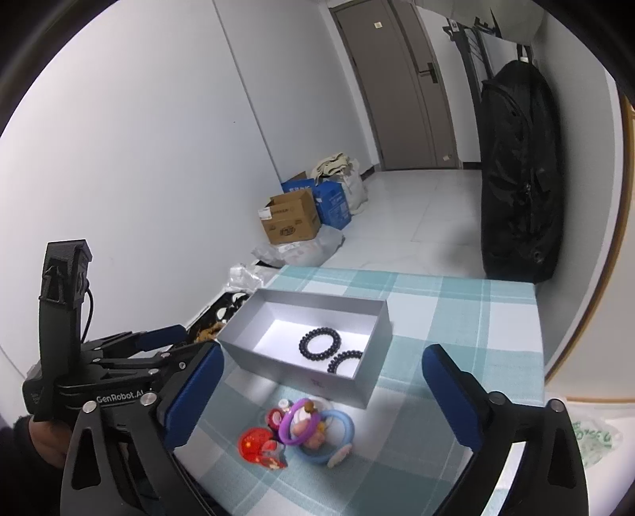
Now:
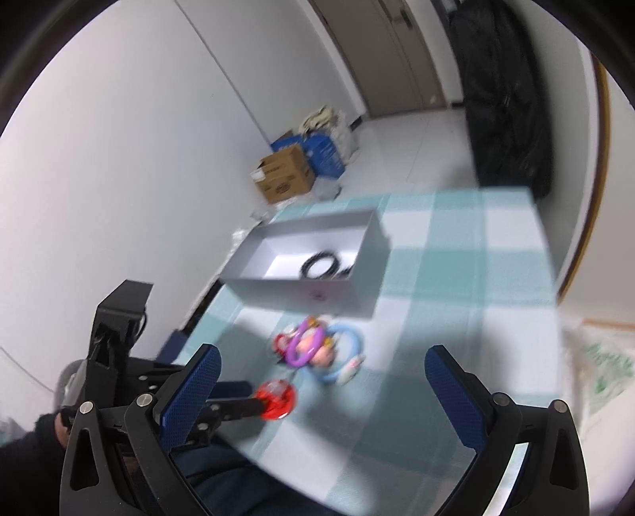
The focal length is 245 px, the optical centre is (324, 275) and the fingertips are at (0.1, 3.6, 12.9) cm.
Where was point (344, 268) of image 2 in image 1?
[345, 349]
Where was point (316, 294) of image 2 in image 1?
[315, 381]
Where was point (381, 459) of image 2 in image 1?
out of view
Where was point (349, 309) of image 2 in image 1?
[346, 397]
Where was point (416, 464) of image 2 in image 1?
out of view
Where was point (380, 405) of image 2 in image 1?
[365, 489]
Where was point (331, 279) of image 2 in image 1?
[332, 364]
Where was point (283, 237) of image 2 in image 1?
[286, 304]
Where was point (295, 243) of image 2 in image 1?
[298, 313]
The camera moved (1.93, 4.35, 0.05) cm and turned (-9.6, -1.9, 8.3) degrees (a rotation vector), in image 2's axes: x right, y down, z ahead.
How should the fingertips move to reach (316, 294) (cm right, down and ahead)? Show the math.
In image 1: (315, 381)
Lens distortion: too large to triangulate
Estimated depth ≈ 22.6 cm
Right of the camera = (x - centre x) · depth / focal length = (316 - 324) · 22.6 / 245 = -0.7 cm
Down from the camera = (y - centre y) · depth / focal length = (294 - 275) · 22.6 / 245 = 1.8 cm
From the fingertips = (right, down, depth) - fingertips = (-0.7, 1.8, 22.6) - (0.1, 3.6, 12.9) = (-0.8, -1.8, 9.7) cm
Between the fingers? no
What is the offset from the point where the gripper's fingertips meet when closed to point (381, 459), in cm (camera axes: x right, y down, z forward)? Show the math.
In image 1: out of view, so can't triangulate
Estimated depth ≈ 14.0 cm
Right of the camera ≈ 4.3 cm
Down from the camera ≈ 13.6 cm
From the fingertips = (right, down, depth) - fingertips = (4.3, 13.6, 14.0) - (0.1, 3.6, 12.9) = (4.2, 10.0, 1.1) cm
Between the fingers? no
